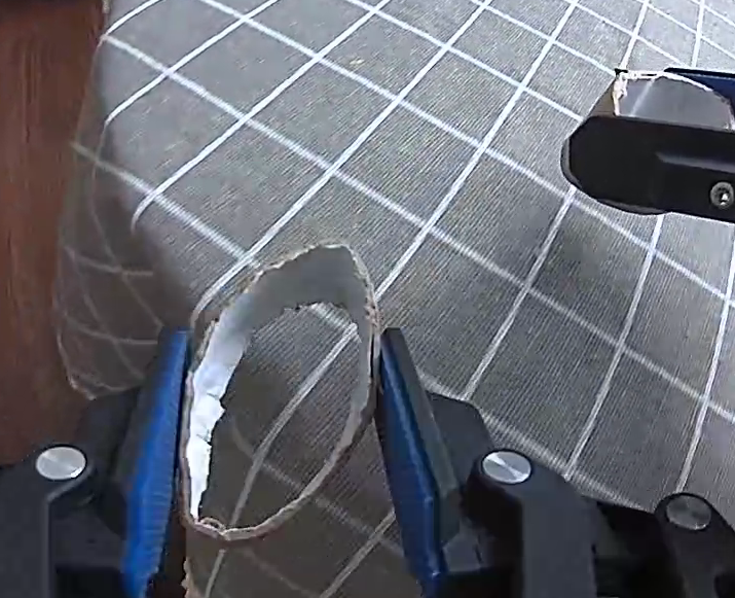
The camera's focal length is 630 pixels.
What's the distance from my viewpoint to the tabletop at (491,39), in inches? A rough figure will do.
About 9 inches

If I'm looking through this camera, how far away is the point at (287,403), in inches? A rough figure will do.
About 6 inches

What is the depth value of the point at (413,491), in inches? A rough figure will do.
About 3 inches

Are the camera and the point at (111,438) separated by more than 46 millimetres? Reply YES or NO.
YES

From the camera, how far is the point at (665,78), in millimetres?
About 152 millimetres

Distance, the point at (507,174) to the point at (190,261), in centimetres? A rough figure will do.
About 10 centimetres

